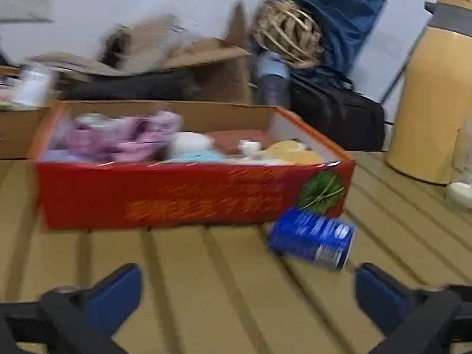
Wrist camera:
If the image is split into two equal columns numbered 0 and 1 from the right, which holds the yellow thermos jug, column 0 or column 1?
=> column 0
Which direction would be a mistaken instruction for sliding from the wicker ball over to the yellow thermos jug in this image, right or left?
=> left
If a function returns true when its first argument is nearer the camera, does `check(the yellow thermos jug, the blue tissue pack)` return true?
=> no
